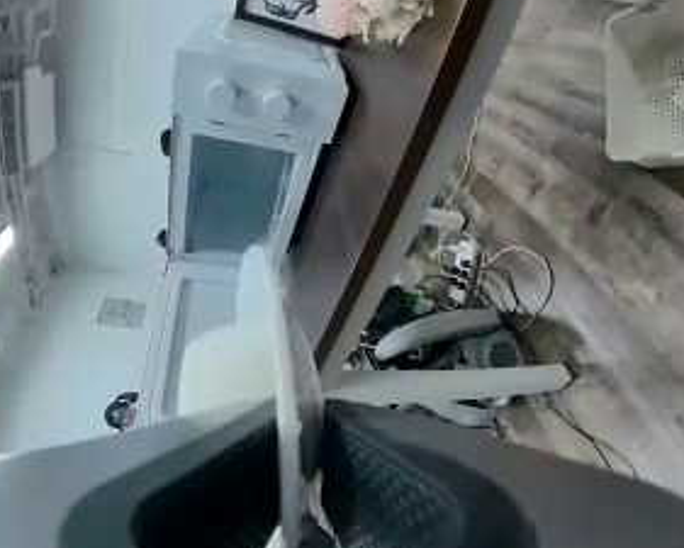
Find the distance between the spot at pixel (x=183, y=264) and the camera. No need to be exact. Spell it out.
Two feet.
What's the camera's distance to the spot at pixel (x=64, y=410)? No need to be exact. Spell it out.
Ten feet.
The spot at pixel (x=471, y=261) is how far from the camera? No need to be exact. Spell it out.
Four feet.
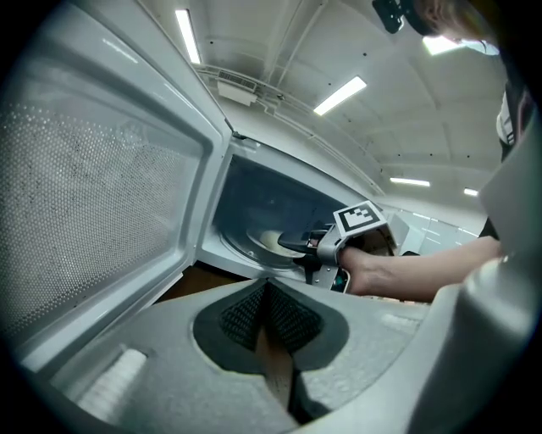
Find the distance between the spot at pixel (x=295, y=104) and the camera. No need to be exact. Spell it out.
Eight feet.
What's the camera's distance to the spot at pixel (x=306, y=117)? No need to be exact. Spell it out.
Nine feet.
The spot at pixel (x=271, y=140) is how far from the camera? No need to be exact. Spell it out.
Ten feet.
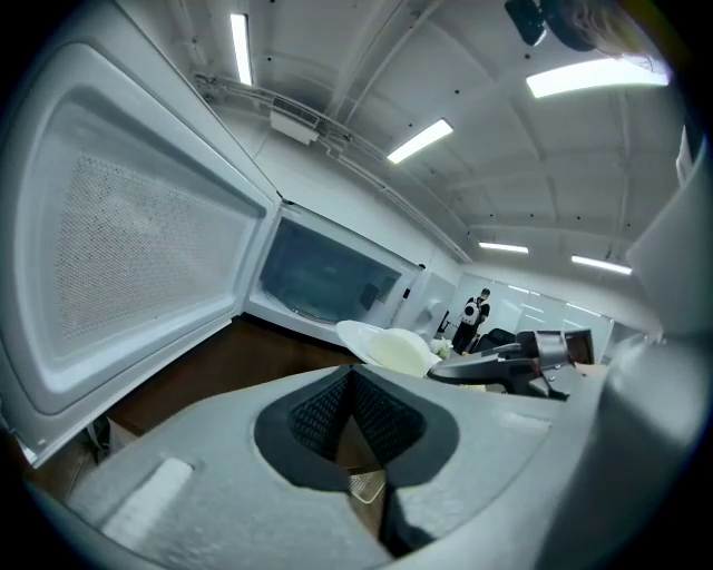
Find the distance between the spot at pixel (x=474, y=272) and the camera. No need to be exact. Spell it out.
Fifteen feet.
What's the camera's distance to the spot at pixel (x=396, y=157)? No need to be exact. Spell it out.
Seven feet.
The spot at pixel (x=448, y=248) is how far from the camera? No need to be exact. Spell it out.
Fifteen feet.
